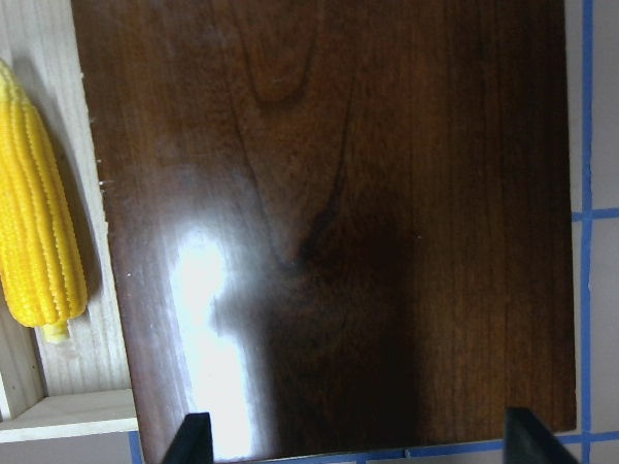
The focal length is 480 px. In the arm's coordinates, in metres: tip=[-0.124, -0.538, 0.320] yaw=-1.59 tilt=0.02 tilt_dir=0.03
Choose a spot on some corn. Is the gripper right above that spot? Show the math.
Corn: at (40, 268)
Going straight down, the gripper lands at: (340, 332)
Error right in the image ~ -0.205 m
Error up in the image ~ 0.033 m
Image right, in the arm's axes = (cos(yaw), sin(yaw)) = (cos(-1.59), sin(-1.59)) = (-0.019, -1.000)
Image up, in the arm's axes = (-sin(yaw), cos(yaw)) = (1.000, -0.019)
Move = error right * image right + error up * image up = -0.205 * (-0.019, -1.000) + 0.033 * (1.000, -0.019) = (0.037, 0.204) m
Target = tip + move = (-0.124, -0.538) + (0.037, 0.204) = (-0.087, -0.334) m
Length of the move = sqrt(0.037**2 + 0.204**2) = 0.207 m
Lined up (within 0.02 m)? 0.207 >= 0.02, so no
